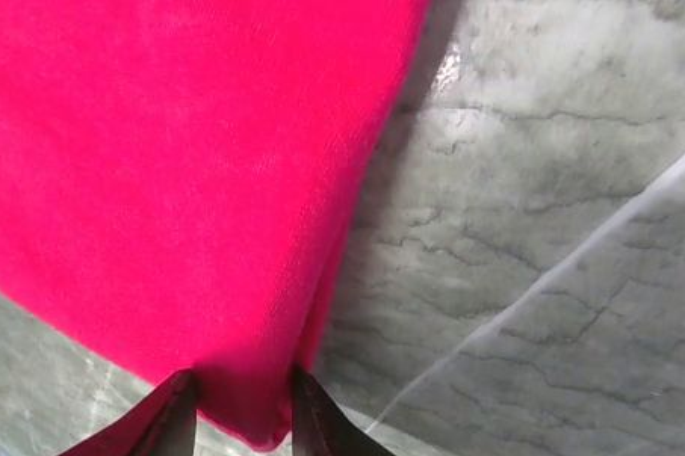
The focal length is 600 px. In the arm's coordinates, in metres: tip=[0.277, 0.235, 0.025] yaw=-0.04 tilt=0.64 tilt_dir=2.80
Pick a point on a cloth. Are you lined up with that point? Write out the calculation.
Cloth: at (132, 135)
Going straight down, the gripper lands at: (242, 383)
Gap right in the picture ≈ -0.028 m
Gap up in the picture ≈ 0.058 m
Picture right, in the arm's axes = (cos(yaw), sin(yaw)) = (cos(-0.04), sin(-0.04)) = (0.999, -0.040)
Picture up, in the arm's axes = (-sin(yaw), cos(yaw)) = (0.040, 0.999)
Move = gap right * picture right + gap up * picture up = -0.028 * (0.999, -0.040) + 0.058 * (0.040, 0.999) = (-0.026, 0.059) m
New position = tip + move = (0.277, 0.235) + (-0.026, 0.059) = (0.251, 0.294) m
Distance to move = sqrt((-0.026)^2 + 0.059^2) = 0.064 m
Lined up (within 0.02 m)? 0.064 >= 0.02, so no
